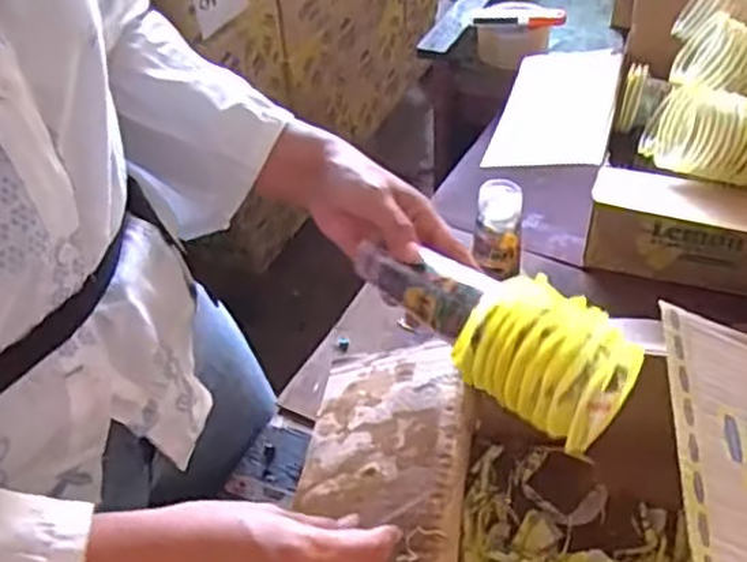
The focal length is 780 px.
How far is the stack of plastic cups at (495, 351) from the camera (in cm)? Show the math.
Edge pixels: (365, 243), (614, 418)
Real size ≈ 19.6 cm
Size in the image = √((614 − 365)² + (418 − 243)²) = 304 px
Distance from the camera = focal length × real size / size in the image = 780 × 19.6 / 304 = 50.3 cm
